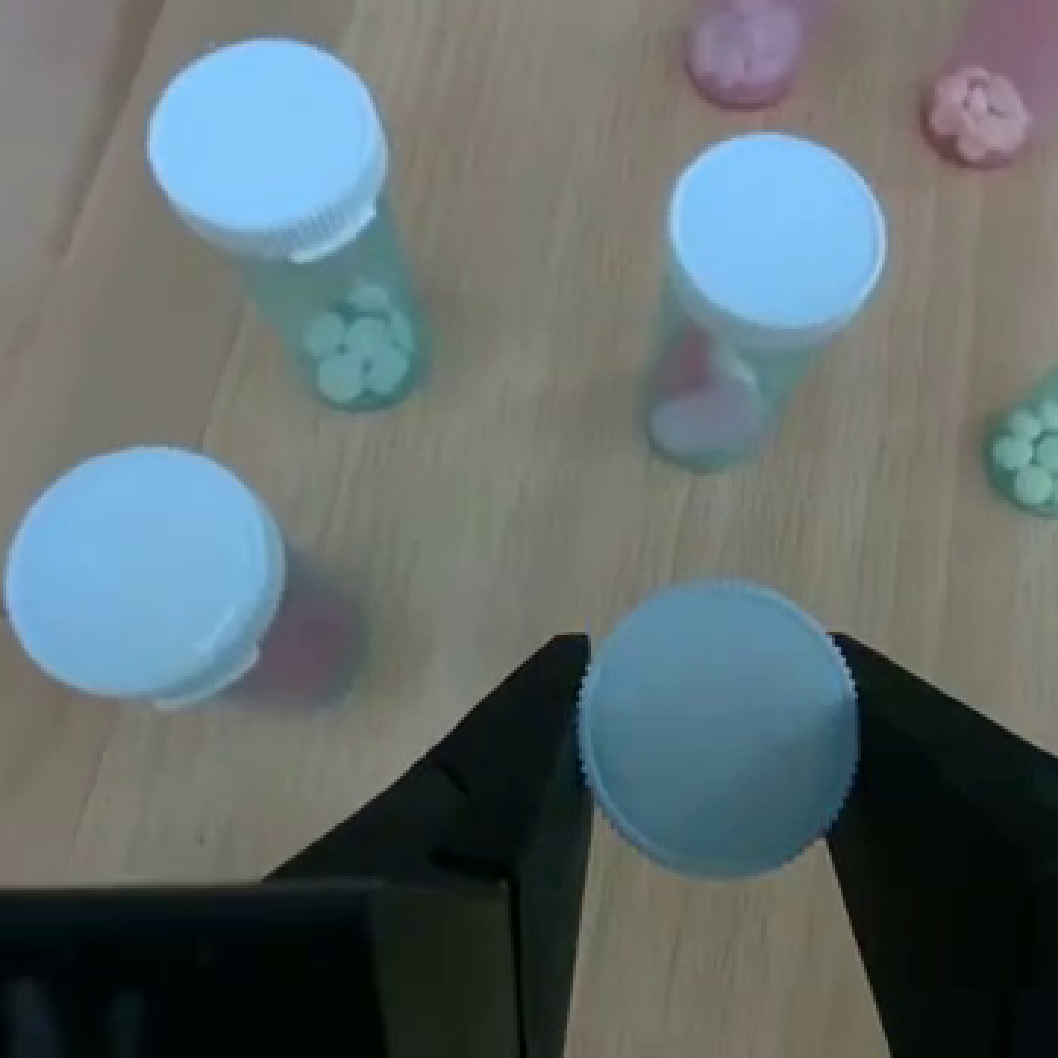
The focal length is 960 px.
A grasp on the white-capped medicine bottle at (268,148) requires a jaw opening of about 2.1 centimeters.
